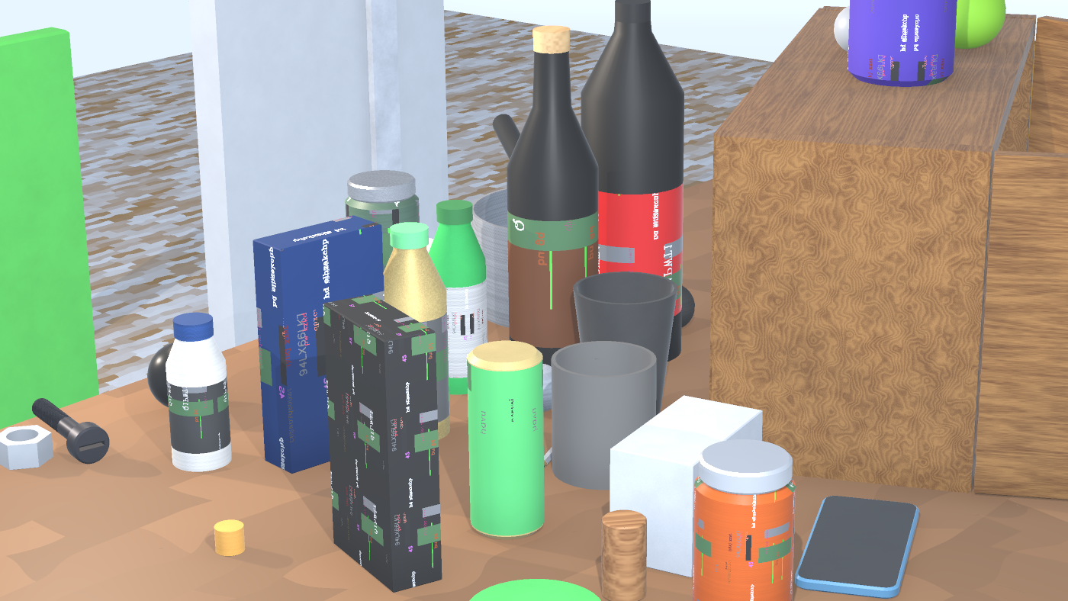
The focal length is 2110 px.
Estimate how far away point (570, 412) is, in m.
1.567
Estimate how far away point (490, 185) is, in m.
5.596
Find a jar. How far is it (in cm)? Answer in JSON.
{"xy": [744, 522], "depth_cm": 133.8}
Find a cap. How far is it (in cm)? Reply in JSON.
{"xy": [229, 538], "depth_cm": 147.1}
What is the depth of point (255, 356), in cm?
186.0
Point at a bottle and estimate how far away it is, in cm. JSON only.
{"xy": [461, 286], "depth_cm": 173.6}
